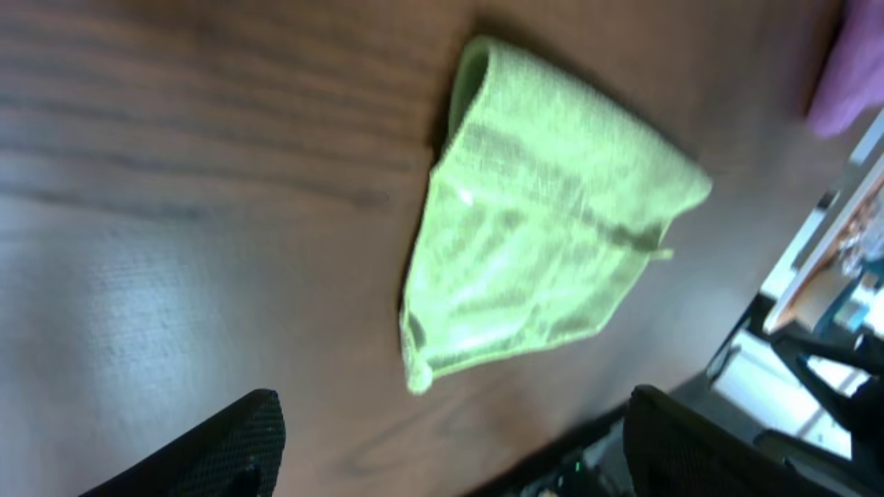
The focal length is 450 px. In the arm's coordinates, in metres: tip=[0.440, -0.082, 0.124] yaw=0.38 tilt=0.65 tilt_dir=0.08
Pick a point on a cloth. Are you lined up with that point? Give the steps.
Cloth: pixel (562, 185)
Spot straight below the gripper: (250, 171)
Error right in the image ≈ 0.198 m
Error up in the image ≈ -0.066 m
Image right, in the arm's axes = (cos(yaw), sin(yaw)) = (cos(0.38), sin(0.38)) = (0.929, 0.371)
Image up, in the arm's axes = (-sin(yaw), cos(yaw)) = (-0.371, 0.929)
Move = error right × image right + error up × image up = 0.198 × (0.929, 0.371) + (-0.066) × (-0.371, 0.929) = (0.208, 0.012) m
Goal = tip + move = (0.440, -0.082) + (0.208, 0.012) = (0.648, -0.070) m
Distance to move = √(0.208² + 0.012²) = 0.208 m
Lined up (within 0.02 m)? 0.208 ≥ 0.02, so no
